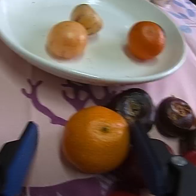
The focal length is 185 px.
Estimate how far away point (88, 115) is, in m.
0.11
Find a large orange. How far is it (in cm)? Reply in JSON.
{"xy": [97, 139], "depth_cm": 10.4}
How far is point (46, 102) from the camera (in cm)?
15.9
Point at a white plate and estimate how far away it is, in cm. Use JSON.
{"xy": [31, 7], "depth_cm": 25.5}
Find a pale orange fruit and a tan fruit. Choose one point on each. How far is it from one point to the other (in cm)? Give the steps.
Pale orange fruit: at (67, 39), depth ≈ 17.4 cm
Tan fruit: at (87, 18), depth ≈ 19.9 cm
Offset in the image plane ≈ 3.6 cm
Depth offset = 19.9 - 17.4 = 2.5 cm
Total distance = sqrt(offset in the image plane^2 + depth offset^2) = sqrt(3.6^2 + 2.5^2) = 4.4 cm
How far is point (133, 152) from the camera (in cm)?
11.1
